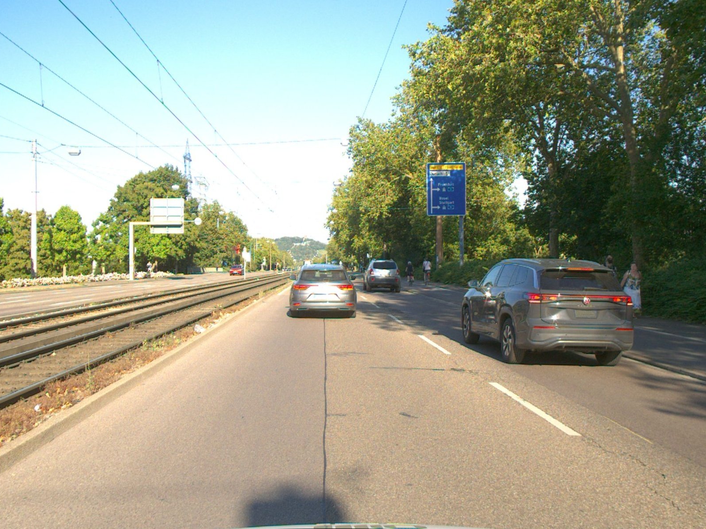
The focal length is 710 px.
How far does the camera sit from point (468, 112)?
23.8 metres

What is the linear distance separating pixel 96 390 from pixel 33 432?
261 cm

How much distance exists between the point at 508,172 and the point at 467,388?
52.1 metres

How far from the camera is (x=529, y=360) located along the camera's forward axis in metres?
10.6

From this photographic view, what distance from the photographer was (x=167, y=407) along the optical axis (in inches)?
290

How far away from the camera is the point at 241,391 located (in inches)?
333

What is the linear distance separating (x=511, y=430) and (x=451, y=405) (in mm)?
1128

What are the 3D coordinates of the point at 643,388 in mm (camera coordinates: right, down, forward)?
(3754, 1525, 9345)

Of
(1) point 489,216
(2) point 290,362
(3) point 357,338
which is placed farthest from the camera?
(1) point 489,216

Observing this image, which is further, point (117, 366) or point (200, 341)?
point (200, 341)

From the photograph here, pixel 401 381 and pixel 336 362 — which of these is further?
pixel 336 362

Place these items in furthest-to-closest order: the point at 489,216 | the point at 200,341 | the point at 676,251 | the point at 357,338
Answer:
the point at 489,216 > the point at 676,251 > the point at 357,338 > the point at 200,341

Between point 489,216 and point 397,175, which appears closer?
point 397,175

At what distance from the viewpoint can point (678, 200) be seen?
20.9 metres

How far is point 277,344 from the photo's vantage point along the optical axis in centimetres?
1310

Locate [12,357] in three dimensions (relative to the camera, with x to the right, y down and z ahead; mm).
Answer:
(-5514, 1437, 11386)

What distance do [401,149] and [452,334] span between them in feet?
145

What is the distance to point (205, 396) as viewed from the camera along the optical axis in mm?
8065

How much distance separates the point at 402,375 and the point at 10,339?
9.32 meters

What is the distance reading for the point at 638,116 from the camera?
28364 millimetres

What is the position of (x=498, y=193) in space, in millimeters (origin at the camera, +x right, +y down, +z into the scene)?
(11858, -5487, 58250)

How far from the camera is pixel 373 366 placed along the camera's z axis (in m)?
10.5

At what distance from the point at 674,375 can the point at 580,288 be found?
1.86m
